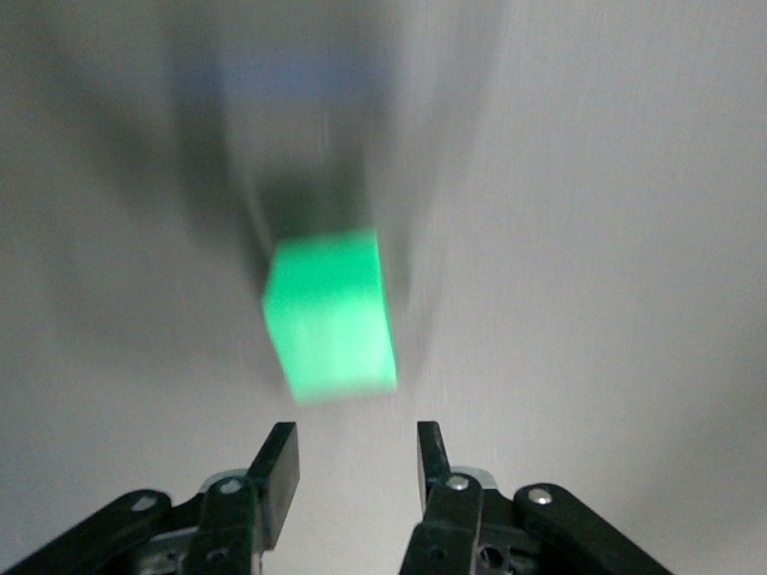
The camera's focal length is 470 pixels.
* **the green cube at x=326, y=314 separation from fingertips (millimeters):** 67
